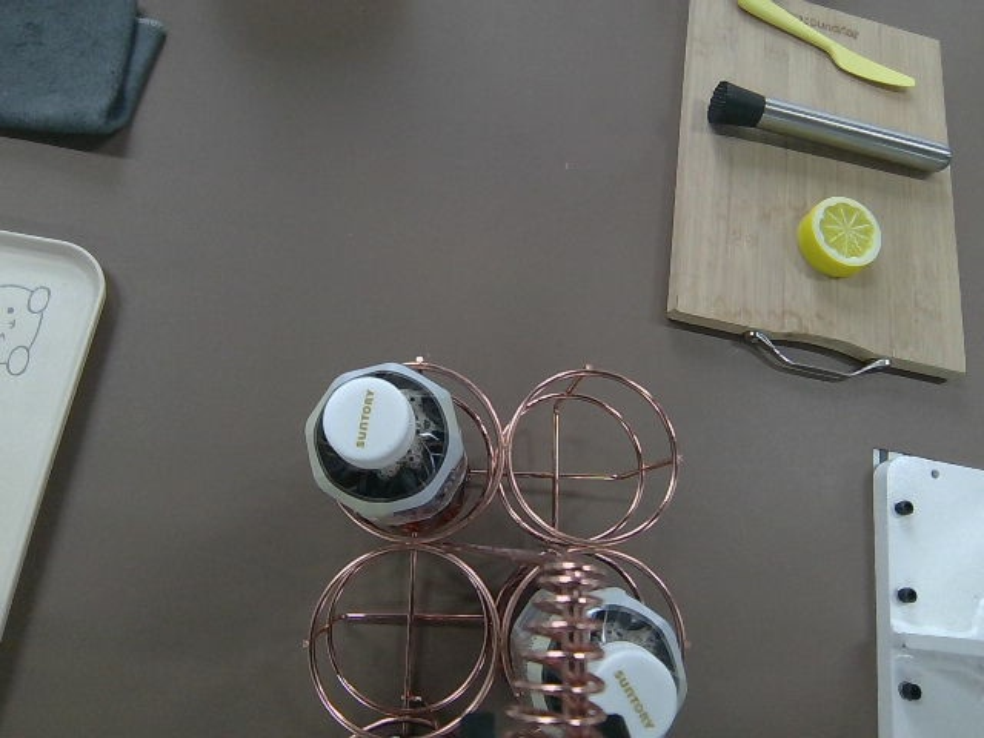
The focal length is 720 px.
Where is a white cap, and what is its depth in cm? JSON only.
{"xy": [366, 422], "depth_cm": 27.3}
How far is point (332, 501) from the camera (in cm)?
45.2
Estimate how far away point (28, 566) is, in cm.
41.0
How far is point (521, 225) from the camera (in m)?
0.536
